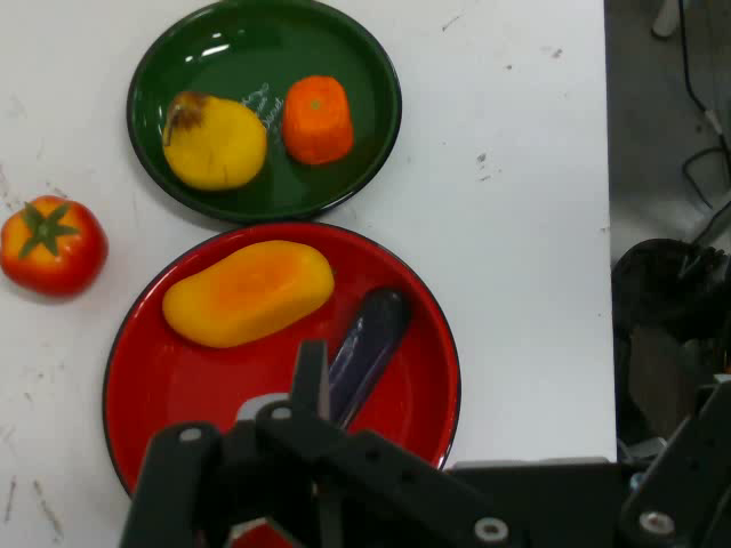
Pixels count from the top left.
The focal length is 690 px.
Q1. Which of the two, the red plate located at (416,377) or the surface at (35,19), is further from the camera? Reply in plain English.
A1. I think the surface at (35,19).

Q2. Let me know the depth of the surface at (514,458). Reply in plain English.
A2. About 19.3 inches.

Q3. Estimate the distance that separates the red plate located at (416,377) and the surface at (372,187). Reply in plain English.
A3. Roughly 6.3 inches.

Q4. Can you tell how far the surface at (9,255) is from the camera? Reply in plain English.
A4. Approximately 19.2 inches.

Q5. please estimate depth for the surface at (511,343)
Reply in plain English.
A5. Its depth is about 20.5 inches.

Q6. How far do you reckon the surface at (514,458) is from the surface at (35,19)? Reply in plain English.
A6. That's roughly 21.4 inches.

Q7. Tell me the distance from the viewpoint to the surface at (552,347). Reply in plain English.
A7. 20.5 inches from the camera.

